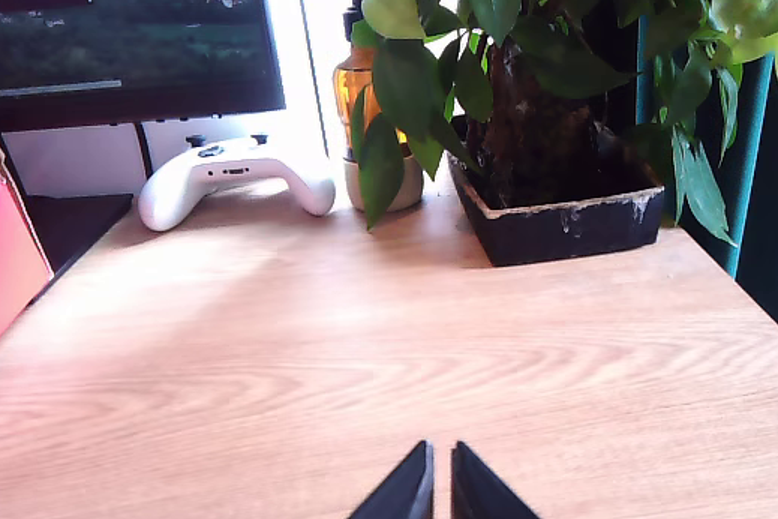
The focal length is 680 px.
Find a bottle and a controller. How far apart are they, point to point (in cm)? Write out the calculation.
Bottle: at (353, 74), depth ≈ 48.0 cm
Controller: at (203, 171), depth ≈ 55.5 cm
Gap across the image ≈ 14.0 cm
Depth gap = 55.5 - 48.0 = 7.5 cm
Total distance = sqrt(gap across the image^2 + depth gap^2) = sqrt(14.0^2 + 7.5^2) = 15.9 cm
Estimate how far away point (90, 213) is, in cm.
57.8
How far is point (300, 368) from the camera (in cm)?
37.5
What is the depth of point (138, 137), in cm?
59.4
